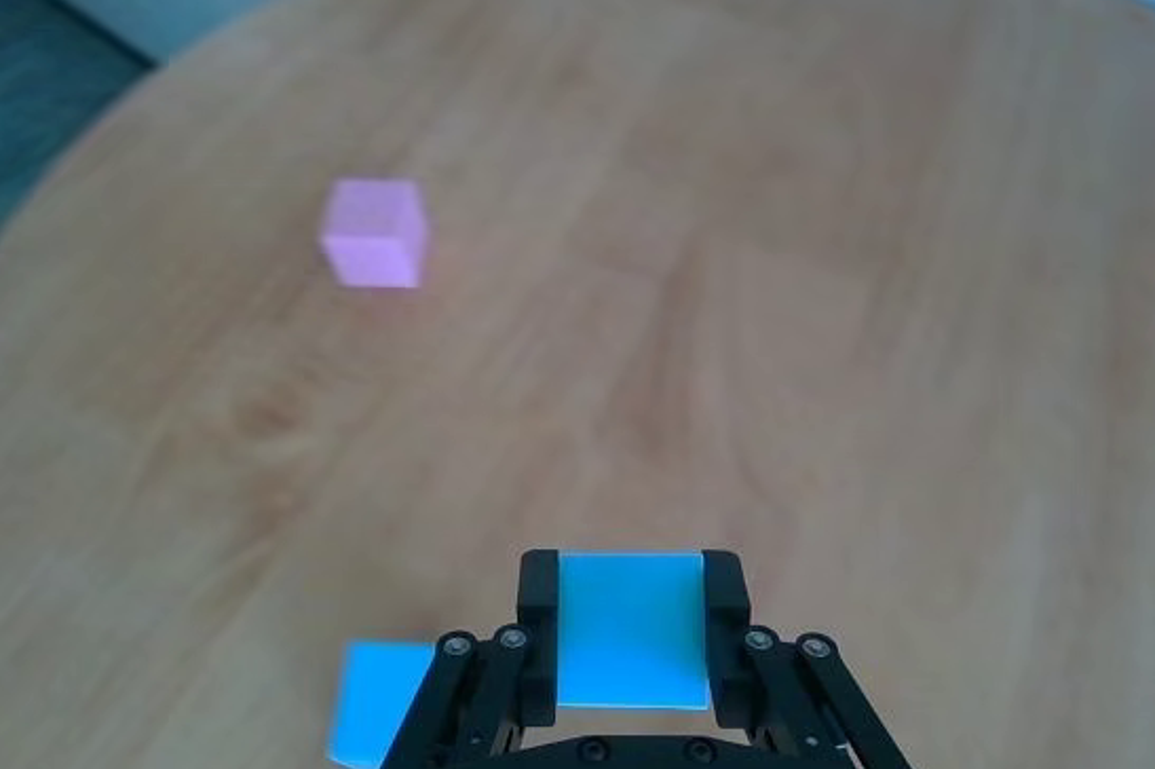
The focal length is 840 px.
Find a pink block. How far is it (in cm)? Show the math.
Location: (374, 229)
Opposite edges: (374, 180), (374, 286)
Apparent span = 286 - 180 = 106 px
Physical span ≈ 4.1 cm
Depth = focal length * physical span / apparent span = 840 * 4.1 / 106 = 32.5 cm
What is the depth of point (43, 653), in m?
0.265
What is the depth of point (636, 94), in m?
0.388
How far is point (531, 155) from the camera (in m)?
0.370
